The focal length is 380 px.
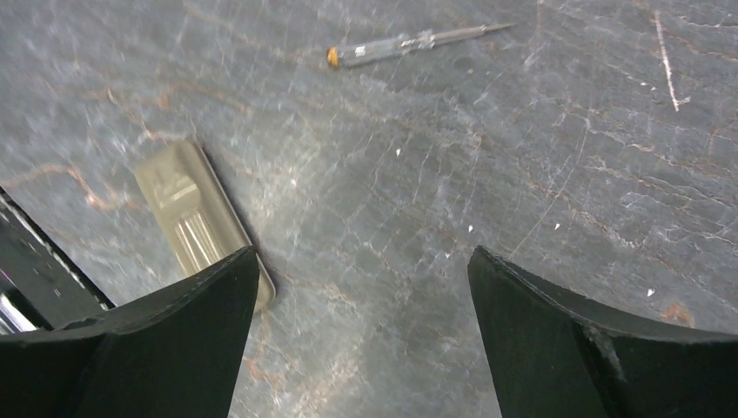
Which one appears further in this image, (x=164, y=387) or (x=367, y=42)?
(x=367, y=42)

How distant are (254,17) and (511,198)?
22.7 centimetres

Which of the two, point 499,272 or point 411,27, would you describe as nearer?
point 499,272

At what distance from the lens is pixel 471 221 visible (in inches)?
10.10

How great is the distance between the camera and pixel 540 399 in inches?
3.46

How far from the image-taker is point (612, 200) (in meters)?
0.249

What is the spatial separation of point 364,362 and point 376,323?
2.8 centimetres

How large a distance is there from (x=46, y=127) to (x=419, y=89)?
11.32 inches

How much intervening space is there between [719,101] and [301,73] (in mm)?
282

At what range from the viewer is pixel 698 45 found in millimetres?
249

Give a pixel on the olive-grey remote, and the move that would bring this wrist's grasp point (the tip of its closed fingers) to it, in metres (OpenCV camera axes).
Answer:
(196, 218), offset (-0.114, -0.011, 0.105)

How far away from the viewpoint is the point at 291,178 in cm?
26.9

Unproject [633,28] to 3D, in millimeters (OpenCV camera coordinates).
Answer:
(181, -123, 253)

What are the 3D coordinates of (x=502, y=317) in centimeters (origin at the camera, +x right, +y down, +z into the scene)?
(4.0, 3.2, 11.1)

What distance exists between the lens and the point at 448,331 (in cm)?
25.4

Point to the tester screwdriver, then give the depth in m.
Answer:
[408, 41], 0.259 m

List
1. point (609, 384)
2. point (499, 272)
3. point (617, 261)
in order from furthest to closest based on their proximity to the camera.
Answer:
point (617, 261)
point (499, 272)
point (609, 384)

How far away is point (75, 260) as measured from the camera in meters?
0.281

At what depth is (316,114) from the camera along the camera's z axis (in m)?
0.270
